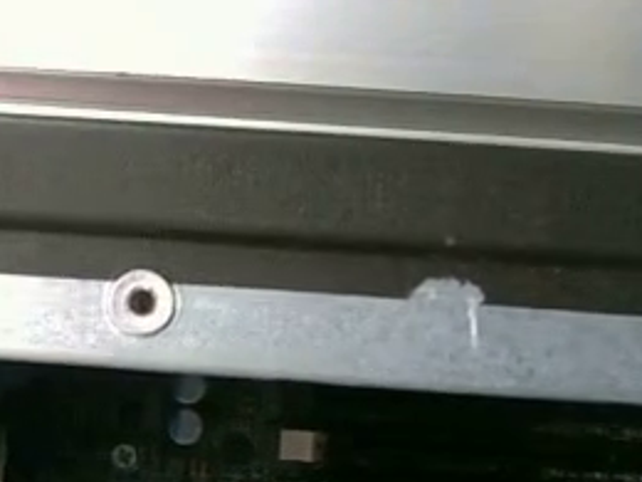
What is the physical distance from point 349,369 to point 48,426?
17.2cm

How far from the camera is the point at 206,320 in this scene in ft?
0.246

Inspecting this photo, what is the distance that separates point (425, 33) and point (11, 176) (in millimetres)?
188

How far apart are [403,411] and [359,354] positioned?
145 mm

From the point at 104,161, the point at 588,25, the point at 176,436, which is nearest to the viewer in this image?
the point at 104,161

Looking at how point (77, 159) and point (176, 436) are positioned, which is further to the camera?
point (176, 436)

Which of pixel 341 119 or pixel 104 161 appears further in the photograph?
pixel 341 119

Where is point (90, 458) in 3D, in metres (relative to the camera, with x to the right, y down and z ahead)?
(-0.052, 0.049, 0.228)

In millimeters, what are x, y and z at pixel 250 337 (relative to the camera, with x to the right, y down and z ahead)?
(-5, 7, 74)

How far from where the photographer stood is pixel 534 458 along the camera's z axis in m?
0.214

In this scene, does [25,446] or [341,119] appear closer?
[25,446]

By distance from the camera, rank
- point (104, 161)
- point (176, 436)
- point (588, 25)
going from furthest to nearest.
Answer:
point (588, 25)
point (176, 436)
point (104, 161)

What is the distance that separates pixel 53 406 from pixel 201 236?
0.552 ft

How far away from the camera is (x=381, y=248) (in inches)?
2.87

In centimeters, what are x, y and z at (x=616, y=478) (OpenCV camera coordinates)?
(6.6, 5.3, 21.1)

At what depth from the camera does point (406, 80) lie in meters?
0.250

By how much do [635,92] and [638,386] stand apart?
0.614ft

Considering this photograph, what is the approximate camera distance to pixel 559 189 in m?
0.071

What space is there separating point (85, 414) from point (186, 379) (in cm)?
2.8

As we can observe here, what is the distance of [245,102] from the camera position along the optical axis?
0.838ft

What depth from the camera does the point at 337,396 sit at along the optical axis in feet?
0.709

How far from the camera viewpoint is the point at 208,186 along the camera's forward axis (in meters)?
0.074

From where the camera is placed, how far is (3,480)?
0.679 feet
